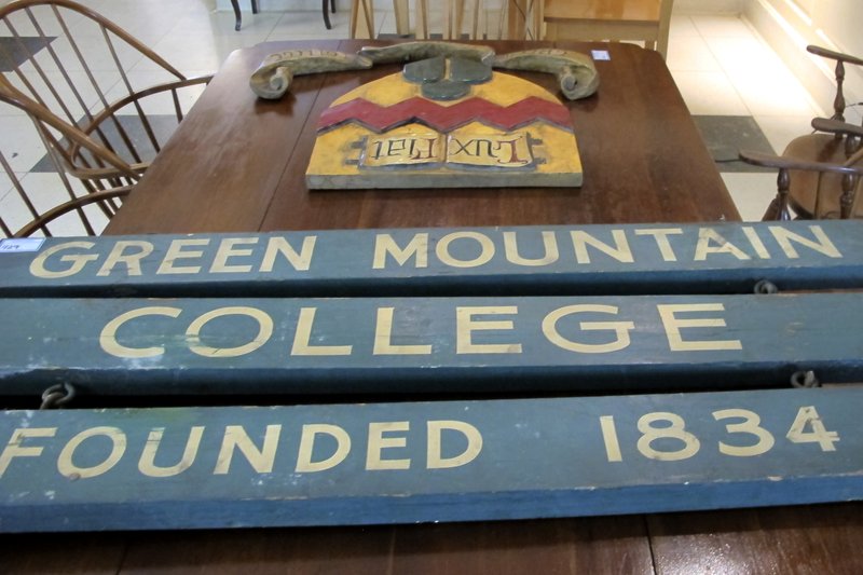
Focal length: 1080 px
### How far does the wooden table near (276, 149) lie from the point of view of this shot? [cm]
197.3 cm

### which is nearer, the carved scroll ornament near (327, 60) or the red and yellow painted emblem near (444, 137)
the red and yellow painted emblem

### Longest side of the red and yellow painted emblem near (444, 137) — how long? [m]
0.458 m

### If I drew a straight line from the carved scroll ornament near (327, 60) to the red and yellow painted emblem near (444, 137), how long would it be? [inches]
17.6 in

